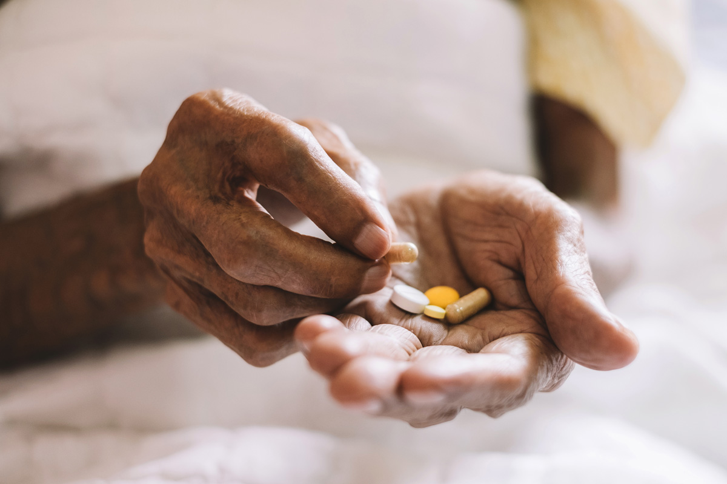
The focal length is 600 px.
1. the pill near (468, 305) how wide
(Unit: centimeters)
around 0.8cm
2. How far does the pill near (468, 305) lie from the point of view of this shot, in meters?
around 0.224m
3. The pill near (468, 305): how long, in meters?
around 0.019m
